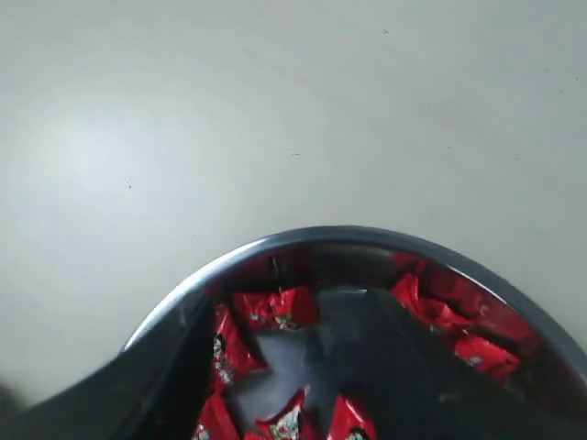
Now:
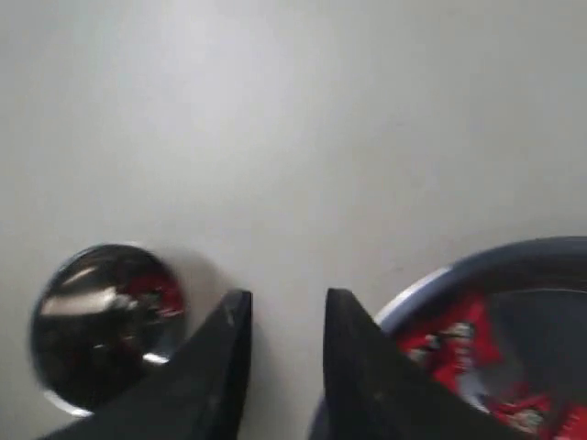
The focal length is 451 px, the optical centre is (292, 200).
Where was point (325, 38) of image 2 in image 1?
[45, 140]
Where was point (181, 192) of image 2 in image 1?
out of view
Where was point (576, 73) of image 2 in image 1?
[248, 108]
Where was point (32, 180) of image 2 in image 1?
out of view
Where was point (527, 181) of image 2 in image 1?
[230, 207]
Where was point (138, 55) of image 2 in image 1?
out of view
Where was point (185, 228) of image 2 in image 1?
out of view
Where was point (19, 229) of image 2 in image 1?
out of view
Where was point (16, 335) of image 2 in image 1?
out of view
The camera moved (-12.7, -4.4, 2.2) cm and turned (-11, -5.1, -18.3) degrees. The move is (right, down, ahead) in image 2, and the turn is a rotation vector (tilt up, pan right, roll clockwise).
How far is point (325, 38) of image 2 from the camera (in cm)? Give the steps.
In image 1: (45, 140)
Lens distortion: small
Corrected for the turn = (45, 140) rotated by (11, 5.1, 18.3) degrees = (126, -17)
Parallax in x = 126 - 325 = -199 px
Pixels from centre = 126 - 292 = -166 px
Depth = (focal length * move right - pixels from centre * move ahead) / parallax = (451 * (-12.7) - (-166) * 2.2) / (-199) = (-5727.7 - (-365.2)) / (-199) = -5362.5 / (-199) = 26.9 cm
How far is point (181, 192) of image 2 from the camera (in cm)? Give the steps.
In image 1: out of view, so can't triangulate
Depth ~ 27.1 cm
